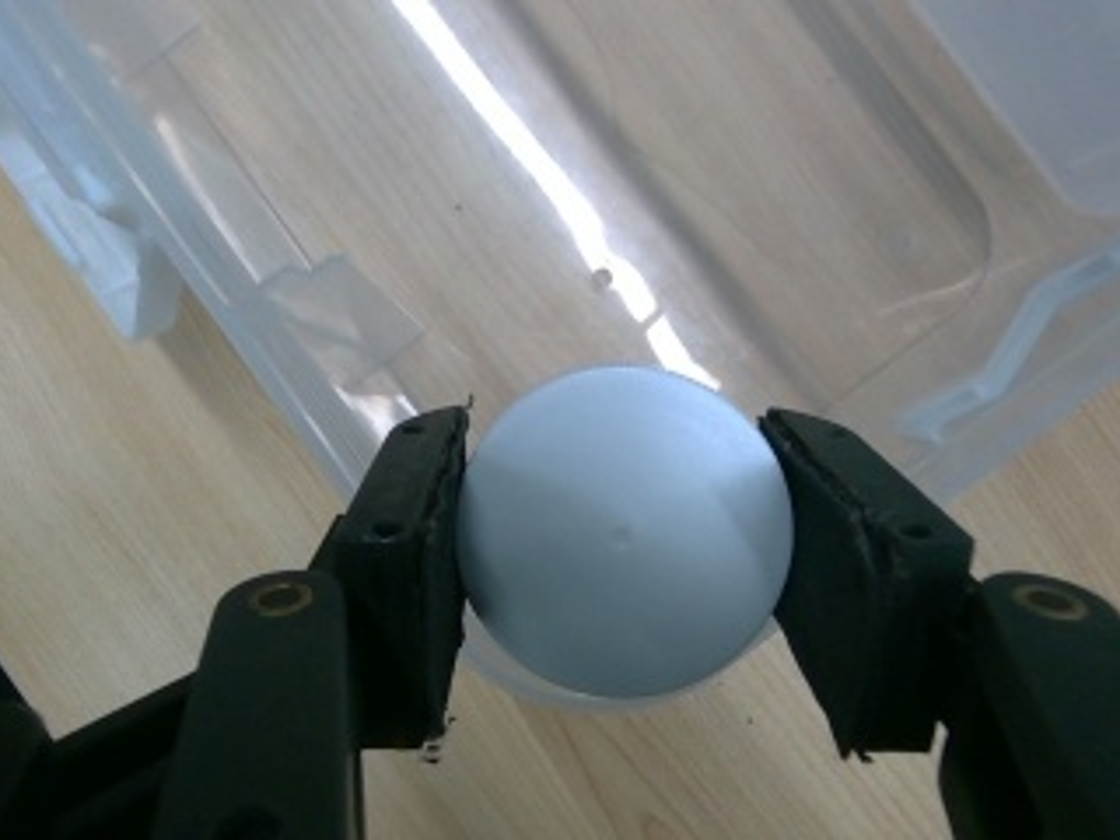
Relative to the camera, the smooth white plastic ball sits at a depth of 8.2 cm.
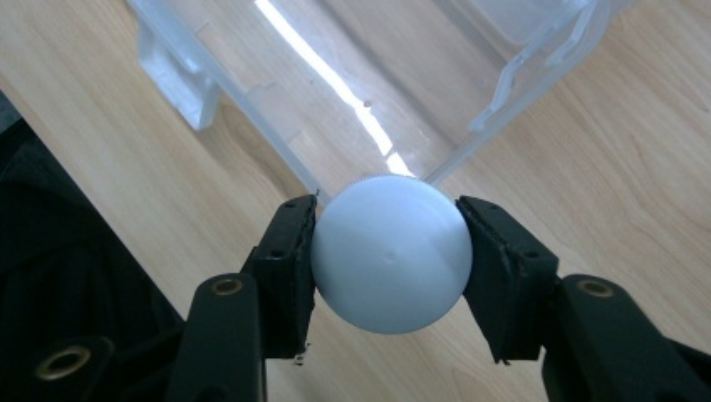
Relative to the camera, the counter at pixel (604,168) sits at a depth of 28.1 cm.
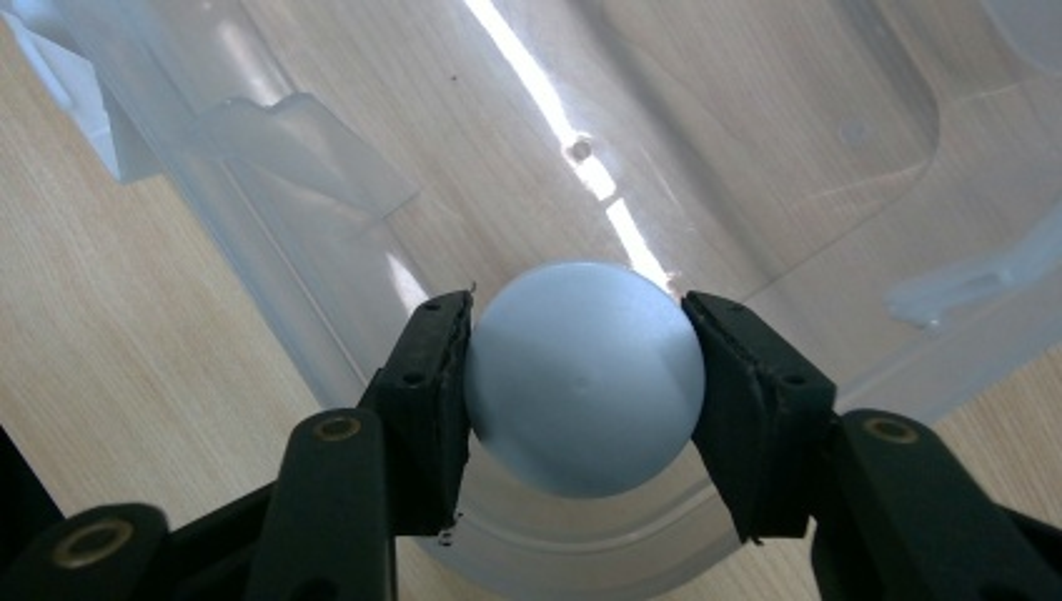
Relative to the camera, the pale blue-white ball sits at a depth of 8.1 cm.
